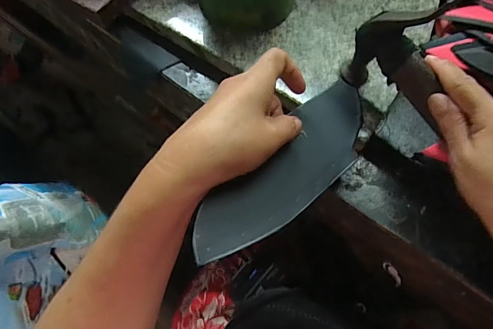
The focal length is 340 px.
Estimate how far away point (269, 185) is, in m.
0.264
